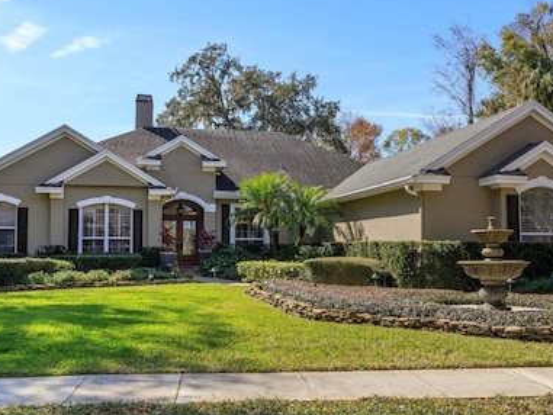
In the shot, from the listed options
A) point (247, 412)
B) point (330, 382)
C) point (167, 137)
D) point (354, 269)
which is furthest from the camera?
point (167, 137)

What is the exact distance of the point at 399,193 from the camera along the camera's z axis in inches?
771

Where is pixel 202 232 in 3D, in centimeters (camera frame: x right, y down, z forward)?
(-294, 99, 2455)

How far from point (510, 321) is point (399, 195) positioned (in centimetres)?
1009

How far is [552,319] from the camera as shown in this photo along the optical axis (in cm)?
983

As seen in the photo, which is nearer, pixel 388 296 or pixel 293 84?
pixel 388 296

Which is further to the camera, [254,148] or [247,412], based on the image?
[254,148]

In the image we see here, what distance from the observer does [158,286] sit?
17.3 m

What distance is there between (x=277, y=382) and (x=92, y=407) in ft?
6.61

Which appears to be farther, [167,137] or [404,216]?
[167,137]

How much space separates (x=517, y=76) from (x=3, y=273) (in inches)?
1054

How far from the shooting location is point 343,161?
3028 centimetres

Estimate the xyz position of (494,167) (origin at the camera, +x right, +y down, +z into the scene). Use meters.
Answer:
(6.67, -1.23, 18.75)

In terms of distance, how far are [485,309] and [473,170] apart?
8292 millimetres

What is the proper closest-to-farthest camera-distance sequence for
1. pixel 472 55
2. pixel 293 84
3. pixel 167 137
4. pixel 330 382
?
pixel 330 382 < pixel 167 137 < pixel 472 55 < pixel 293 84

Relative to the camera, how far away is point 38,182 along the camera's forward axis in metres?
22.2

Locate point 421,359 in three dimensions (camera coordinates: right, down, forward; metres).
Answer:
(1.85, 1.92, 7.93)

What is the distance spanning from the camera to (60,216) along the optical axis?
22092mm

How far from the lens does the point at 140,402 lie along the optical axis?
5.99 meters

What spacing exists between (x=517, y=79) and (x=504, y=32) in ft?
13.6

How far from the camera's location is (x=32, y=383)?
6.82 meters

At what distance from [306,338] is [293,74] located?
38118 mm

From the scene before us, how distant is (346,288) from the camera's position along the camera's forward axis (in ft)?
50.4
